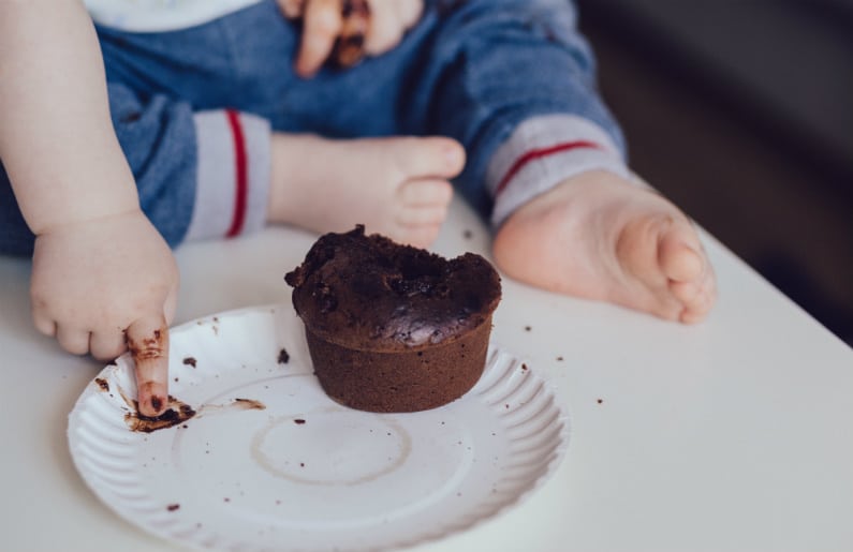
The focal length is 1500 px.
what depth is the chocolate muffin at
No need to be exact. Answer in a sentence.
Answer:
The camera is separated from the chocolate muffin by 53 cm.
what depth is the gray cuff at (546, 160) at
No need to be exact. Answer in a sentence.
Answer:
The camera is separated from the gray cuff at (546, 160) by 69 cm.
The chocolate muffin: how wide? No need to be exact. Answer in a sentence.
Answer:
Measured across, the chocolate muffin comes to 8 cm.
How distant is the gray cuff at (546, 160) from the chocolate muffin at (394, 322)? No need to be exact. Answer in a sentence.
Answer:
Taking depth into account, the chocolate muffin at (394, 322) and the gray cuff at (546, 160) are 19 cm apart.
